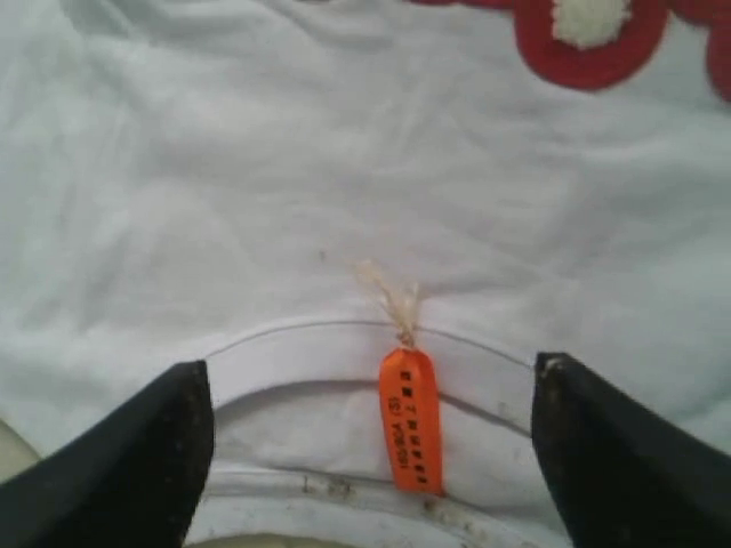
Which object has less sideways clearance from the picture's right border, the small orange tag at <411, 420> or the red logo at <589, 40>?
the red logo
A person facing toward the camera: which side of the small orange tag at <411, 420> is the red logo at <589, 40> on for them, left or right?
left
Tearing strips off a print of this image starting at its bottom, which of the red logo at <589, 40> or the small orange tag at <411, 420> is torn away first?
the small orange tag
